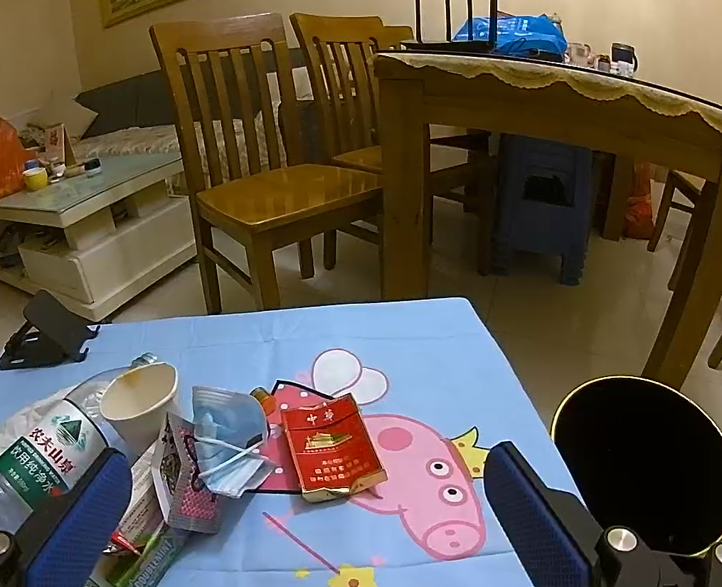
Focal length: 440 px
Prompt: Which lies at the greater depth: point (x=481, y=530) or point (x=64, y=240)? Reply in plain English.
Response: Between point (x=481, y=530) and point (x=64, y=240), the one lying at greater depth is point (x=64, y=240).

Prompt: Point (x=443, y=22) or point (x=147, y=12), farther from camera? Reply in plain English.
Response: Measured from the camera, the farther of point (x=443, y=22) and point (x=147, y=12) is point (x=147, y=12).

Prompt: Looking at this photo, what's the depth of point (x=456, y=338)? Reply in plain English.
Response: Relative to the camera, point (x=456, y=338) sits at a depth of 0.47 meters.

